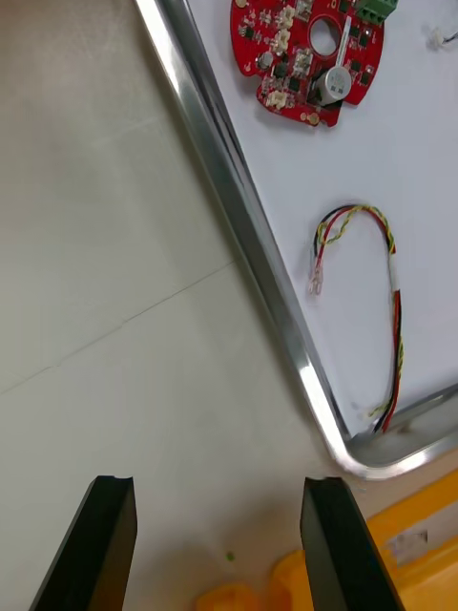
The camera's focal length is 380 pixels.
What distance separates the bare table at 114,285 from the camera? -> Maybe 0.23 m.
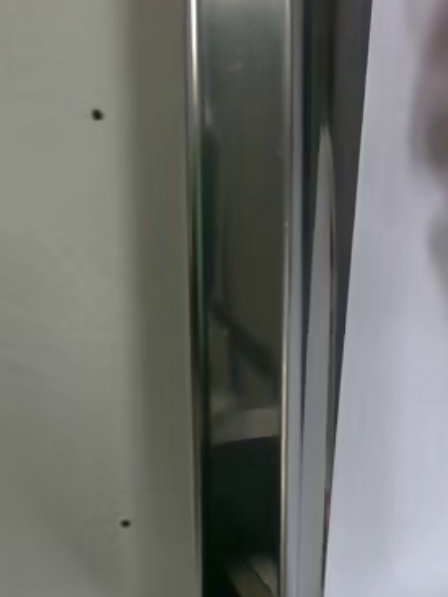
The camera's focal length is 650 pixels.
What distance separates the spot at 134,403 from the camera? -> Maybe 0.10 m.
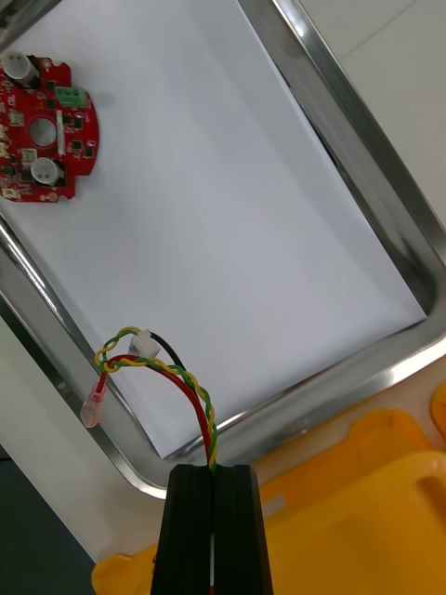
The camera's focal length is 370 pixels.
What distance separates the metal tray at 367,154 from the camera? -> Maybe 0.21 m.
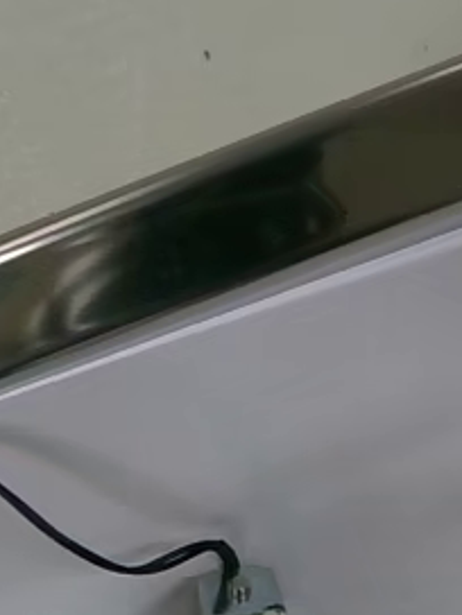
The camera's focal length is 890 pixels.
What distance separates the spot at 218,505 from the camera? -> Maybe 0.12 m.
